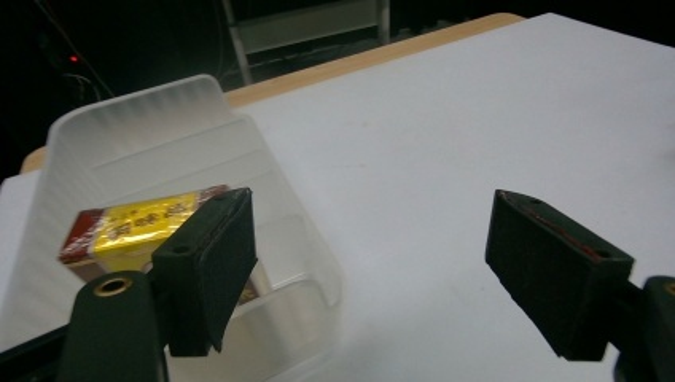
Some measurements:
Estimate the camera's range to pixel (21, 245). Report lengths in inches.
Approximately 6.9 in.
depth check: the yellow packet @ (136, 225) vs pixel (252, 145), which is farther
Pixel (252, 145).
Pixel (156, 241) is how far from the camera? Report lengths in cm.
Approximately 12.5 cm.
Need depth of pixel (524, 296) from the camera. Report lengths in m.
Approximately 0.085 m.
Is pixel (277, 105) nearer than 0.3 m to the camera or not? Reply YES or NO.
NO.
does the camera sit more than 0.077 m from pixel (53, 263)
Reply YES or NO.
YES.
